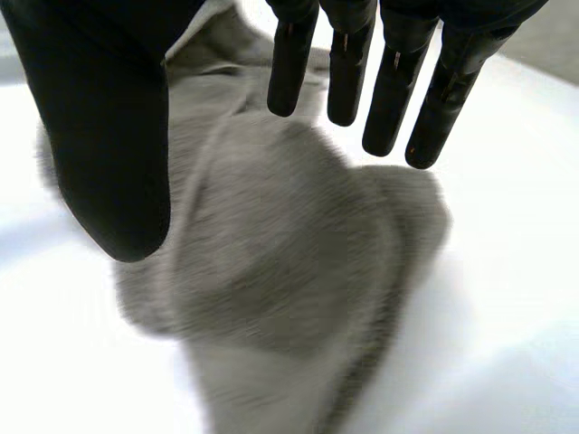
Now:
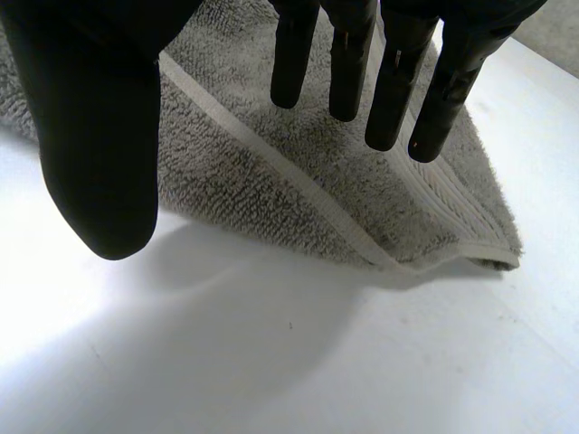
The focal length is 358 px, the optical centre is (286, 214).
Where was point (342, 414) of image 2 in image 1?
out of view
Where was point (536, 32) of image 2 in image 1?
out of view
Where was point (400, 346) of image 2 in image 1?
out of view
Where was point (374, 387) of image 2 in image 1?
out of view
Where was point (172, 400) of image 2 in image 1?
out of view
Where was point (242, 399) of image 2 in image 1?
out of view
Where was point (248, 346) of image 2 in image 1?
out of view
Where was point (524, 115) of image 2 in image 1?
out of view
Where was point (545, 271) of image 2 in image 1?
out of view
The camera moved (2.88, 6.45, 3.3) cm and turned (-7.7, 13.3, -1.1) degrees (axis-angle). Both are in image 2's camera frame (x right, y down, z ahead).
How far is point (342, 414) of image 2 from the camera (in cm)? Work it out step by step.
In image 1: out of view, so can't triangulate
Depth ≈ 11.9 cm
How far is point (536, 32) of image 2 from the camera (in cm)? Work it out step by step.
In image 1: out of view, so can't triangulate
Depth ≈ 55.3 cm
